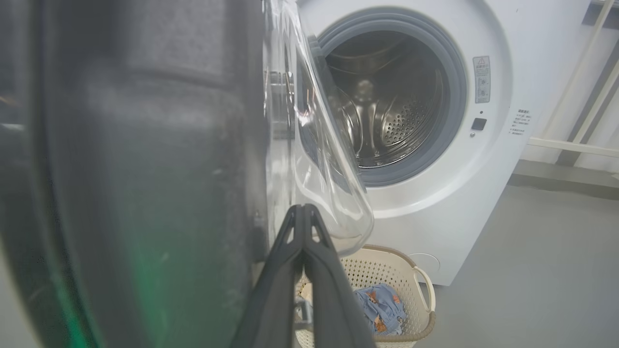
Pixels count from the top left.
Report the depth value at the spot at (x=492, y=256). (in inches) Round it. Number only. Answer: 29
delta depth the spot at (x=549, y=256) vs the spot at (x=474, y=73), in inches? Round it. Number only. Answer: 14
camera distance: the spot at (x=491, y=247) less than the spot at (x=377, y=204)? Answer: Nope.
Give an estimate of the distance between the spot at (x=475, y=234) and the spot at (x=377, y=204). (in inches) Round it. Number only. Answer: 9
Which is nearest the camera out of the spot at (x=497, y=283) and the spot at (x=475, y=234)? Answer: spot at (x=475, y=234)
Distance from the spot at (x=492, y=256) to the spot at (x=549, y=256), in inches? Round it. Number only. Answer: 9
